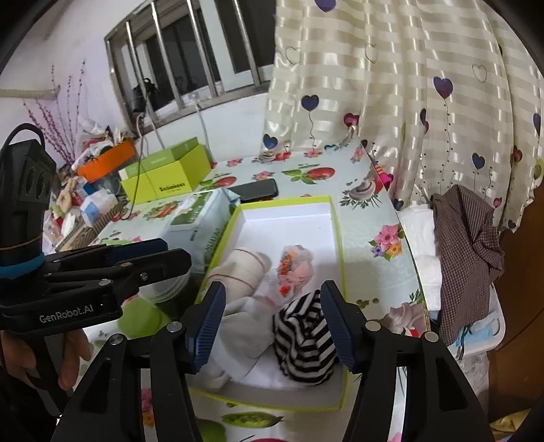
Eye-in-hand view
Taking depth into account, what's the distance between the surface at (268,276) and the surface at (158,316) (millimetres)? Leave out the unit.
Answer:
135
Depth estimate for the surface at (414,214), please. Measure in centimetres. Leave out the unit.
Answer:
45
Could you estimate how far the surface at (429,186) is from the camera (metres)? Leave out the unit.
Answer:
0.51
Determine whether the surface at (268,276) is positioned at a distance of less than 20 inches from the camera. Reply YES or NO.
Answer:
YES
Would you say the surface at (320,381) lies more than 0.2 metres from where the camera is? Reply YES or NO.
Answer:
NO
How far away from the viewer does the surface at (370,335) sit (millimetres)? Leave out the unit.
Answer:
67
